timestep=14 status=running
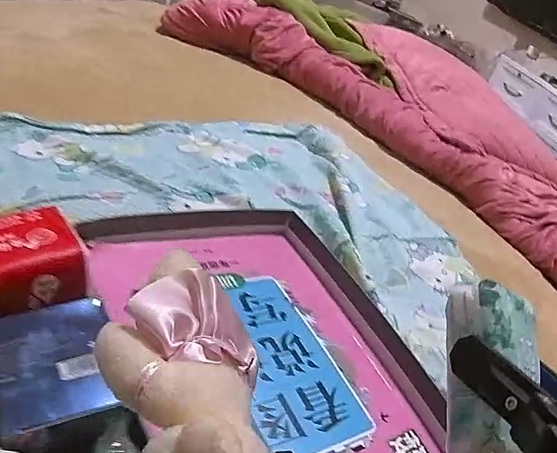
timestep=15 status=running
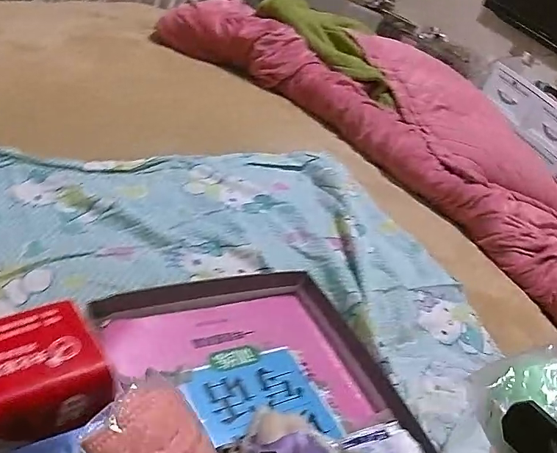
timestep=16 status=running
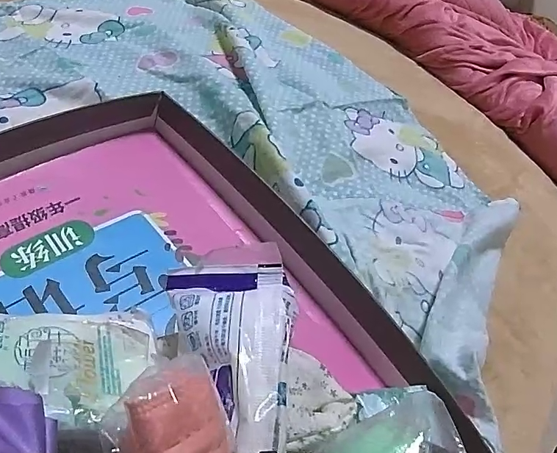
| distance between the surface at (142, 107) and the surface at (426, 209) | 220 millimetres |
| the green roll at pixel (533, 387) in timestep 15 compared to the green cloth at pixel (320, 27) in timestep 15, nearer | The green roll |
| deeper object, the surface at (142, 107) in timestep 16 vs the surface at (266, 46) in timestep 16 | The surface at (266, 46) in timestep 16 |
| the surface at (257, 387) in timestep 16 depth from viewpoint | 138 millimetres |
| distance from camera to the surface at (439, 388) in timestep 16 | 202 millimetres |
